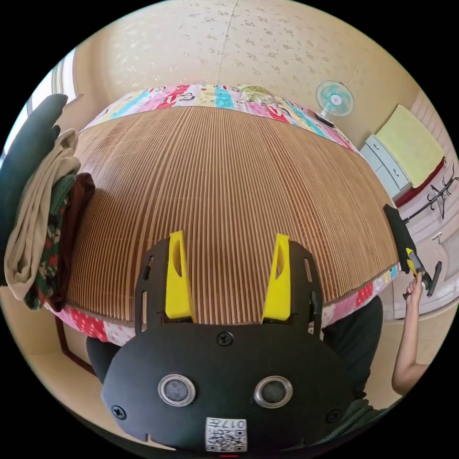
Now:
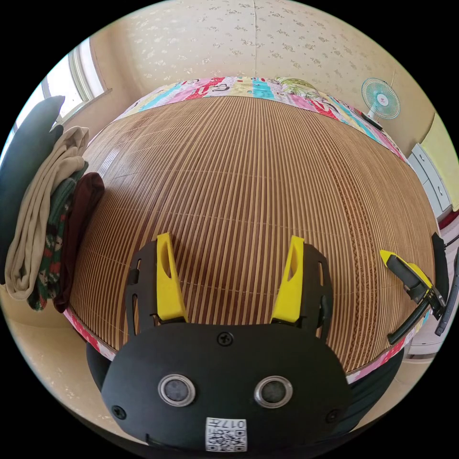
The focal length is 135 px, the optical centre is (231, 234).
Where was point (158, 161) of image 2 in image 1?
[146, 163]
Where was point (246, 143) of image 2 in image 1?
[213, 149]
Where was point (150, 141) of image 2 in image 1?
[133, 147]
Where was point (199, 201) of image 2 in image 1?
[185, 189]
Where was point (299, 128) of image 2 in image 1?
[253, 134]
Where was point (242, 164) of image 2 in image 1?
[212, 164]
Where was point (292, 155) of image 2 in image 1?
[247, 156]
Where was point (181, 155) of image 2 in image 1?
[165, 158]
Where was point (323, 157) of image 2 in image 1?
[271, 155]
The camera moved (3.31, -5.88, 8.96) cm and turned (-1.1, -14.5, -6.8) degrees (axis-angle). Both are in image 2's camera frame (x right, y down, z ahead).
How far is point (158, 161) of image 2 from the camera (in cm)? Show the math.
Same point in image 1: (146, 163)
Lens distortion: too large to triangulate
Depth by eye ~ 25.0 cm
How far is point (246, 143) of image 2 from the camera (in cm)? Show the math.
Same point in image 1: (213, 149)
Lens distortion: too large to triangulate
Depth by eye ~ 26.4 cm
